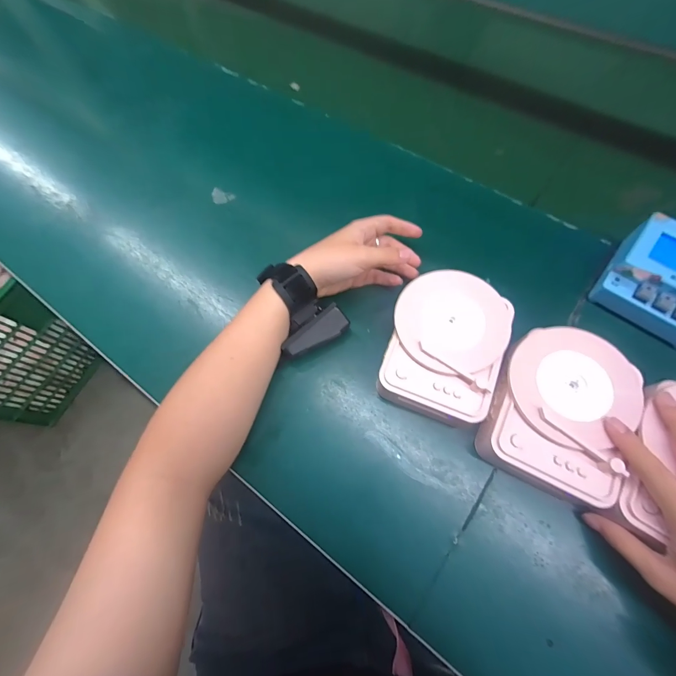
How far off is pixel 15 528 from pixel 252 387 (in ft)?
4.161

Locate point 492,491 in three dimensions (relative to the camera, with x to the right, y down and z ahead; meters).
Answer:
(0.138, 0.137, 0.290)

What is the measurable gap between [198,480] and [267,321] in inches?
5.57

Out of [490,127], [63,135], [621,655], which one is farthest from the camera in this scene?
[63,135]

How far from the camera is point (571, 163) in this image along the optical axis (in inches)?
16.68

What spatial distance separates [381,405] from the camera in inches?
12.79

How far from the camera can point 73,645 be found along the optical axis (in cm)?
16.9

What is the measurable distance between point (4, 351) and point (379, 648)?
1.117 m

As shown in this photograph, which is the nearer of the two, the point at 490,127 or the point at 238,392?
the point at 238,392

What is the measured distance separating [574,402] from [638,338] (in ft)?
0.465

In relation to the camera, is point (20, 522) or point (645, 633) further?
point (20, 522)

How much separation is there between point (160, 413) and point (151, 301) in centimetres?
122.3

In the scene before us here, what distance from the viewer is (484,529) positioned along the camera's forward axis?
281 millimetres

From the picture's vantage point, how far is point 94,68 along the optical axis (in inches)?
34.69

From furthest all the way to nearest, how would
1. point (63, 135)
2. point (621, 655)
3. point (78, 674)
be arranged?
point (63, 135) > point (621, 655) > point (78, 674)

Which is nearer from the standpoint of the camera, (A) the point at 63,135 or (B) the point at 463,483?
(B) the point at 463,483

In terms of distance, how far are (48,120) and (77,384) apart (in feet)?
2.584

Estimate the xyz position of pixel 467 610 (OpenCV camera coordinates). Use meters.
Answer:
(0.104, 0.219, 0.261)

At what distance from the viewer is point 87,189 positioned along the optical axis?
1.089 meters

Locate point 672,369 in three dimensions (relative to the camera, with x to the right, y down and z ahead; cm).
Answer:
(33.7, 3.2, 32.6)

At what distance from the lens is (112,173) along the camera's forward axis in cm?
108.9

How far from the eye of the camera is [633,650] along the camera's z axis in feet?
0.801

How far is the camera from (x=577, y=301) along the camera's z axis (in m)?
0.348
